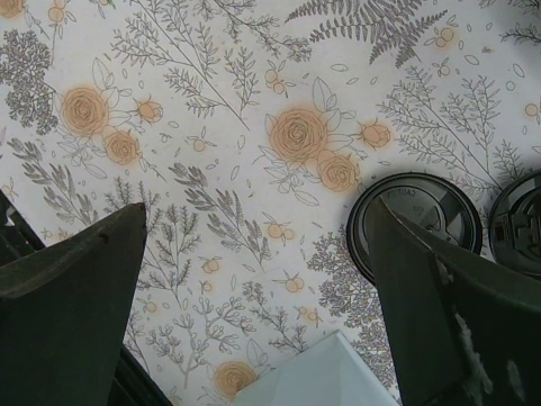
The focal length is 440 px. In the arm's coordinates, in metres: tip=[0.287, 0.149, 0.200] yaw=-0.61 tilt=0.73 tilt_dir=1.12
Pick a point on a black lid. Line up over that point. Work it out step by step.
Black lid: at (423, 197)
Spot straight below the gripper: (295, 145)
Gap right in the image ≈ 0.095 m
Gap up in the image ≈ -0.036 m
Image right, in the arm's axes = (cos(yaw), sin(yaw)) = (cos(-0.61), sin(-0.61)) = (0.820, -0.573)
Image up, in the arm's axes = (-sin(yaw), cos(yaw)) = (0.573, 0.820)
Move = gap right × image right + gap up × image up = 0.095 × (0.820, -0.573) + (-0.036) × (0.573, 0.820) = (0.057, -0.084) m
Goal = tip + move = (0.287, 0.149) + (0.057, -0.084) = (0.344, 0.065) m
Distance to move = √(0.057² + (-0.084)²) = 0.102 m
Lined up to begin with (within 0.02 m)? 0.102 ≥ 0.02, so no
